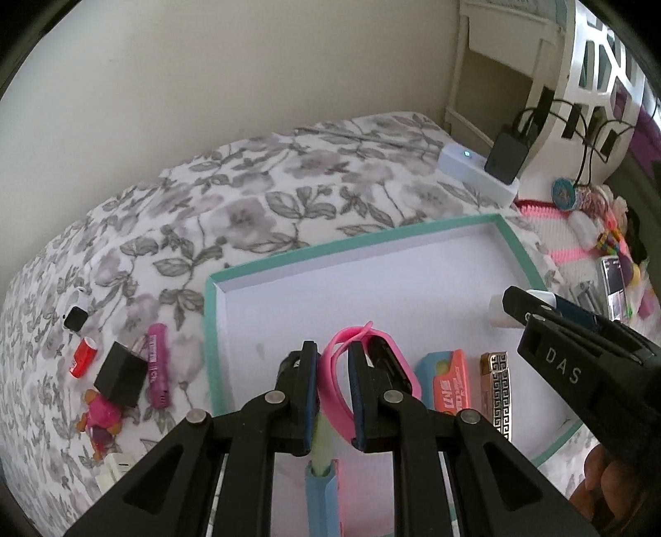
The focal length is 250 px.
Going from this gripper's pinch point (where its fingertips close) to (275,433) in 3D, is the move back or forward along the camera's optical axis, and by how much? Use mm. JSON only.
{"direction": "back", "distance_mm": 67}

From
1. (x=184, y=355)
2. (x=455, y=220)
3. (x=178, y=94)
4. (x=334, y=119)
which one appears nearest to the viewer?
(x=184, y=355)

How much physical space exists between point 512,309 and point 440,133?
359 millimetres

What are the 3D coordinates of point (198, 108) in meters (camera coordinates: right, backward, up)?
(-0.222, -0.312, 0.299)

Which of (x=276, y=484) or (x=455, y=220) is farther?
(x=455, y=220)

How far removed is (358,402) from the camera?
78 millimetres

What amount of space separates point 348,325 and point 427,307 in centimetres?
6.9

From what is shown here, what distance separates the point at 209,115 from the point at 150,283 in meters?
0.304

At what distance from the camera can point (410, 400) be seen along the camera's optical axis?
72 millimetres

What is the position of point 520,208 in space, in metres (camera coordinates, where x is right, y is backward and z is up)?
(0.271, -0.273, 0.107)

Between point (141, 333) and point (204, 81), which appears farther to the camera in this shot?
point (204, 81)

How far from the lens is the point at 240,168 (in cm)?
31.9

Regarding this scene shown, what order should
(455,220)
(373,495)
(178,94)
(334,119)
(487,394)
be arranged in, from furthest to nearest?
(334,119), (178,94), (455,220), (487,394), (373,495)

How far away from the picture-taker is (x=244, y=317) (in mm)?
209

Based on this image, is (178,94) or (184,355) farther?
(178,94)

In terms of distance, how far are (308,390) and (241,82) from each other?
0.453 meters

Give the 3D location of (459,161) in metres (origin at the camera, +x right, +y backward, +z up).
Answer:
(0.168, -0.270, 0.158)

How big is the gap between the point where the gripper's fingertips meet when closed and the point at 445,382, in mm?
90

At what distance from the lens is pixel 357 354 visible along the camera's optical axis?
10.5 cm

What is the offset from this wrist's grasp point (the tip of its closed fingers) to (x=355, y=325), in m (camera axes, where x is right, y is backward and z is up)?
(0.021, -0.071, 0.002)

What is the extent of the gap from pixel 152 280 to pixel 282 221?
16.5cm

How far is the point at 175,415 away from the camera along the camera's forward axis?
170mm

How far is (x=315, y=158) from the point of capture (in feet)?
1.036

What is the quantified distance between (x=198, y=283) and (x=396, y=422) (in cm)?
22.7

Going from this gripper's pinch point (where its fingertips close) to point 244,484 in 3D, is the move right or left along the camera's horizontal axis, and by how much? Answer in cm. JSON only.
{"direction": "left", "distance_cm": 1.9}

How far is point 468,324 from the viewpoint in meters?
0.194

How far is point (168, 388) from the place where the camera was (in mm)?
180
